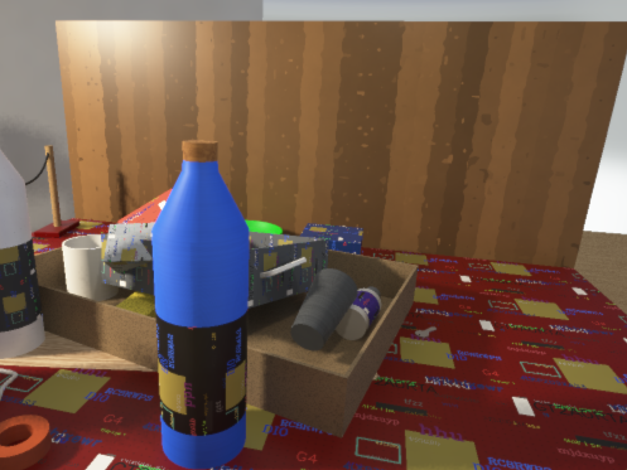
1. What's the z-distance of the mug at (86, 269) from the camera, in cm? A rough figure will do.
about 74 centimetres
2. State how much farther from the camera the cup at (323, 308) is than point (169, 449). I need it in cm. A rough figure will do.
about 17 centimetres
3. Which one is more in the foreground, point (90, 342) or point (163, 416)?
point (163, 416)
